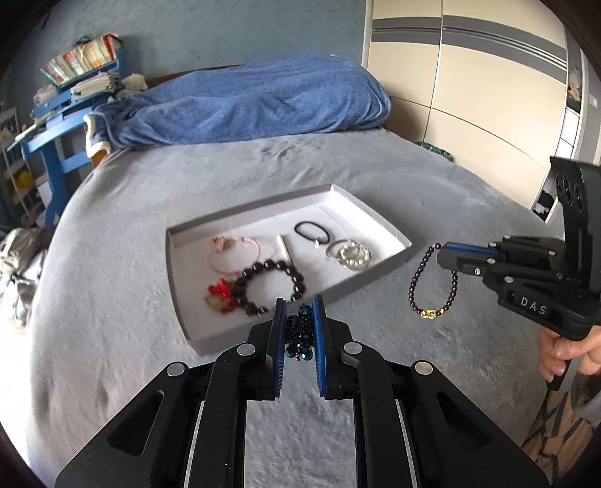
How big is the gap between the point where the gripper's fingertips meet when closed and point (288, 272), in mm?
148

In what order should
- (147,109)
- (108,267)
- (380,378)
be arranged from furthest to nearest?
(147,109)
(108,267)
(380,378)

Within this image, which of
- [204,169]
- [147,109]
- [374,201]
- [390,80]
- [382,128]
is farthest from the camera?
[390,80]

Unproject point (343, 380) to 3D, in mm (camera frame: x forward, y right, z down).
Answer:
(67, 14, 44)

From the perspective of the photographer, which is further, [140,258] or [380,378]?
[140,258]

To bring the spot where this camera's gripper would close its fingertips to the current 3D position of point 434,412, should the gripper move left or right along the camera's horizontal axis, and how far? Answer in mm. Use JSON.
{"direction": "right", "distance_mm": 38}

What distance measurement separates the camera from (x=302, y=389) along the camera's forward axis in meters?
0.181

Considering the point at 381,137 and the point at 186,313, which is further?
the point at 381,137

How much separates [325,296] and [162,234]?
0.932 ft

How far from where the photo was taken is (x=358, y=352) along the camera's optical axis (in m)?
0.075

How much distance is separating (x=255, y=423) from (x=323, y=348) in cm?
14.1

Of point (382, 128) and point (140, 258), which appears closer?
point (140, 258)

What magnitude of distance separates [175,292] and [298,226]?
8.23 inches

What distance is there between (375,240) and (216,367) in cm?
31.5

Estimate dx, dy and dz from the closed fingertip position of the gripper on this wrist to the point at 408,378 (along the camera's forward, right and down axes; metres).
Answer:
(-0.064, 0.039, 0.012)

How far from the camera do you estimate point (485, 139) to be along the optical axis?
897 millimetres

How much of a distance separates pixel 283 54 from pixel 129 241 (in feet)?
5.765

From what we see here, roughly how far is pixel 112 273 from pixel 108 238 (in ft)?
0.345

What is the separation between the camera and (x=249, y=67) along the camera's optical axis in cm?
92.9

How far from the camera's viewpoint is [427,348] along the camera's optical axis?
0.208 metres

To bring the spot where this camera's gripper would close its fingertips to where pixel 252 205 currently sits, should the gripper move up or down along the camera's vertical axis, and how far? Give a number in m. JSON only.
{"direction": "up", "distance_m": 0.101}

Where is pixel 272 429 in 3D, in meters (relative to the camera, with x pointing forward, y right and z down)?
(0.150, -0.024, 0.153)

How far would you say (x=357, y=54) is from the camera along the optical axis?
1465 millimetres

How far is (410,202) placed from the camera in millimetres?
455

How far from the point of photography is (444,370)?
0.605 feet

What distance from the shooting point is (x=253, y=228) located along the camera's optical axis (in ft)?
1.154

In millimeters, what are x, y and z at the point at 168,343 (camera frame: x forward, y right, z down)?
(202, -140, 101)
